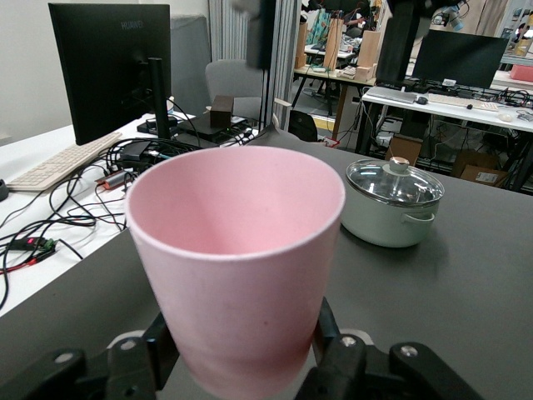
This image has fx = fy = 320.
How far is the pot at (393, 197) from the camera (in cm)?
76.4
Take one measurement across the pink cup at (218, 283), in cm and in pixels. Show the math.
Actual size: about 9.6 cm
Edge pixels: (199, 382), (246, 146)
Apparent size = sqrt((246 - 199)^2 + (382 - 146)^2) = 241 px
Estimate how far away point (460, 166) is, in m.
2.76
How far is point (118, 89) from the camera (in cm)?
90.3
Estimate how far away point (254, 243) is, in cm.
15.6
